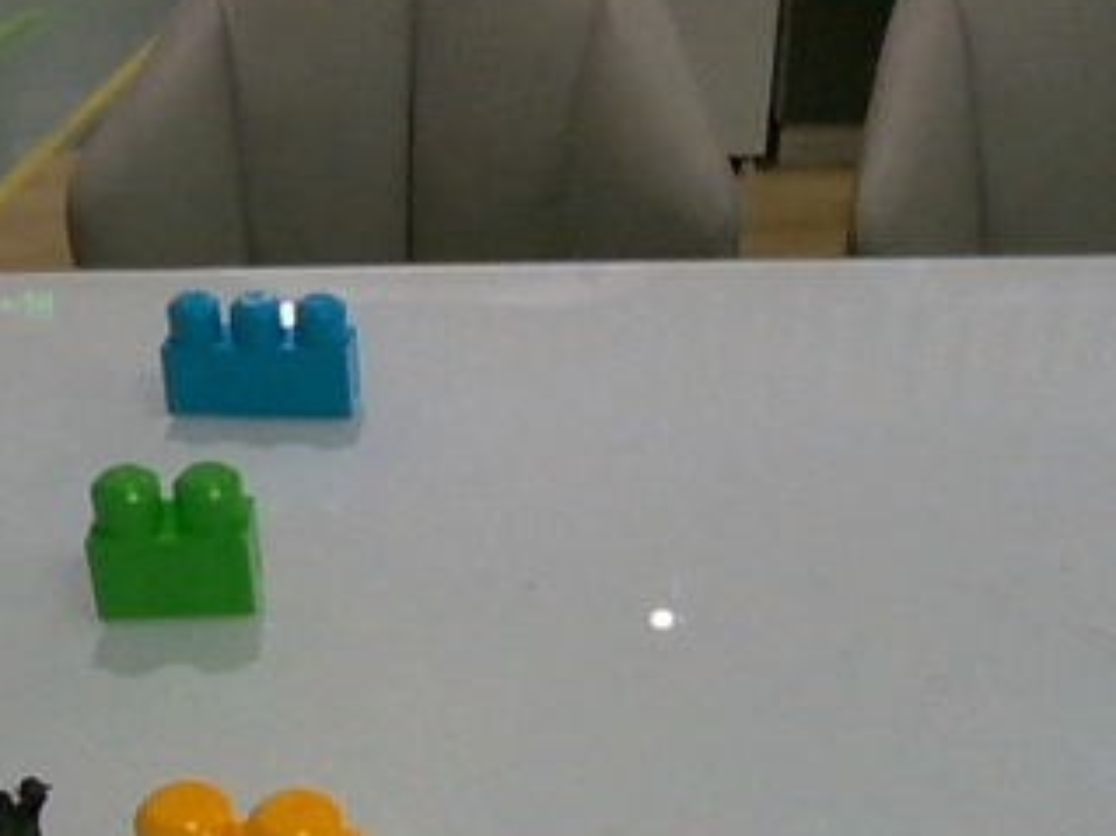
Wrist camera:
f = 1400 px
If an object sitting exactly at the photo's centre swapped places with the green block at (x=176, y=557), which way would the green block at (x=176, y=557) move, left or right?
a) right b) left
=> a
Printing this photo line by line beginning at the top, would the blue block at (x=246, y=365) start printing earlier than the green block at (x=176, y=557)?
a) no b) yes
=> b
